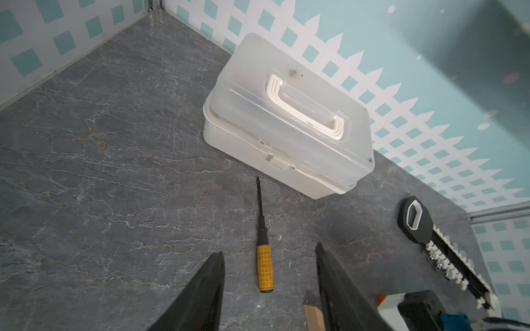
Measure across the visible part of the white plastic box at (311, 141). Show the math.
Physical span ≈ 24.1 cm
Edge pixels: (217, 79), (364, 175)
Span in pixels = √((364 − 217)² + (175 − 79)²) = 176 px
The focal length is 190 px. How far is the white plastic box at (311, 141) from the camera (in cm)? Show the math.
Distance = focal length × physical span / span in pixels = 190 × 24.1 / 176 = 26.0 cm
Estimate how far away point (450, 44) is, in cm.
36.7
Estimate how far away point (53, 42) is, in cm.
28.7
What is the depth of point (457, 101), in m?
0.437
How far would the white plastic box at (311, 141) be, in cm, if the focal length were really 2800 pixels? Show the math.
Distance = focal length × physical span / span in pixels = 2800 × 24.1 / 176 = 383.4 cm
